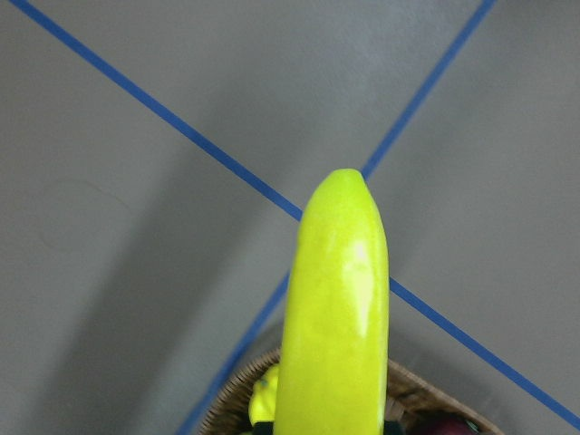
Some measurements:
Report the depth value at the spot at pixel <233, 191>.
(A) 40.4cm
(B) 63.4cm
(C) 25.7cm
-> A
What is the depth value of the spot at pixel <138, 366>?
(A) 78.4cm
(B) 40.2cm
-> B
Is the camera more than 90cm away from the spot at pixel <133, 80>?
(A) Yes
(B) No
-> B
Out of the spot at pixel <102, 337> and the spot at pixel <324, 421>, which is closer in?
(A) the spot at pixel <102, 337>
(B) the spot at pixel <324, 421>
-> B
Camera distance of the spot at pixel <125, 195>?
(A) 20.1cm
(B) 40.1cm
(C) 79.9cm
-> B
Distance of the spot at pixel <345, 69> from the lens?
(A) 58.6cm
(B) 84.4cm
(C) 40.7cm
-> C
